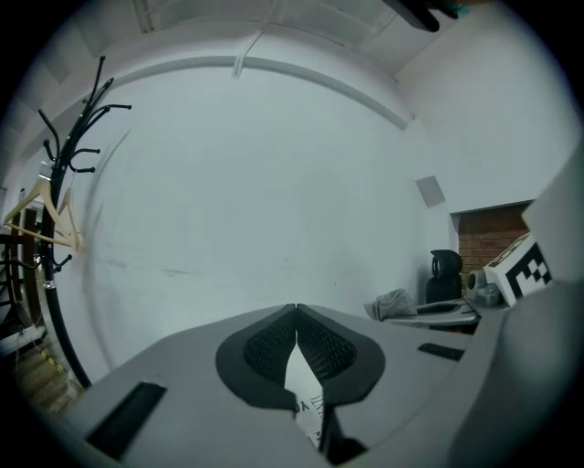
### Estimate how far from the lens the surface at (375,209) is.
roughly 60.3 cm

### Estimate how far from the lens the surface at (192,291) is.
roughly 36.8 cm

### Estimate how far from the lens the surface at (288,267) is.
roughly 46.4 cm

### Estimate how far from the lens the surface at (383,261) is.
roughly 59.7 cm

